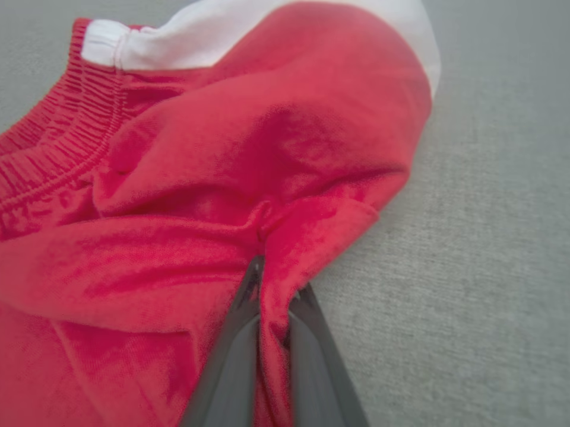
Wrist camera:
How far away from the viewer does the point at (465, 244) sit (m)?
The point at (465, 244) sits about 0.105 m away.

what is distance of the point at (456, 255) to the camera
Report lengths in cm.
10.3 cm.

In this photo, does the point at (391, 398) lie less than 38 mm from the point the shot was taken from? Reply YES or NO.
NO

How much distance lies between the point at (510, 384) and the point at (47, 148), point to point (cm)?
17.7 cm or so.

